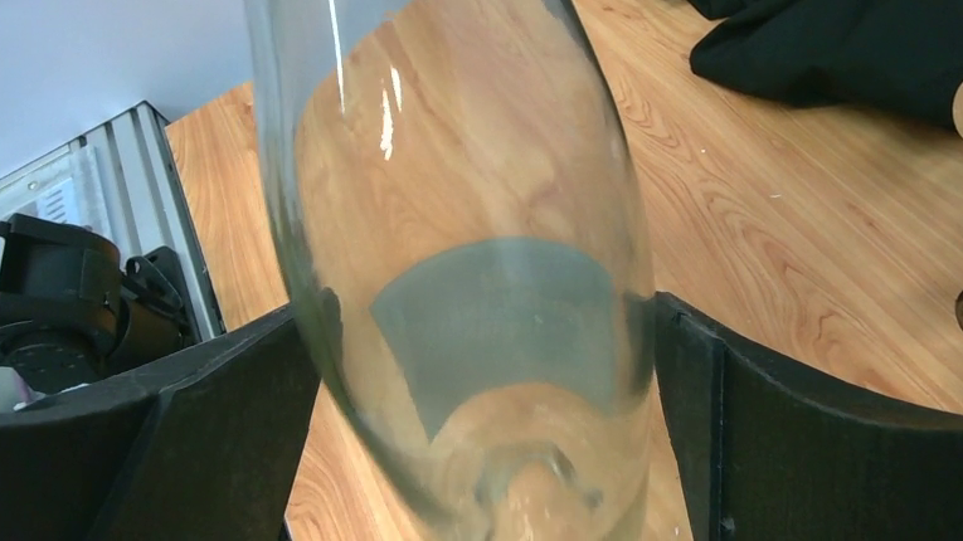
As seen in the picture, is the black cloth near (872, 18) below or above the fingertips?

above

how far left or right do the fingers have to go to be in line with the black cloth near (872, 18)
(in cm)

25.6 cm right

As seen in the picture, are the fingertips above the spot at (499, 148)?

no

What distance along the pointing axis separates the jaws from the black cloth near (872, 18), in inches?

10.7 in

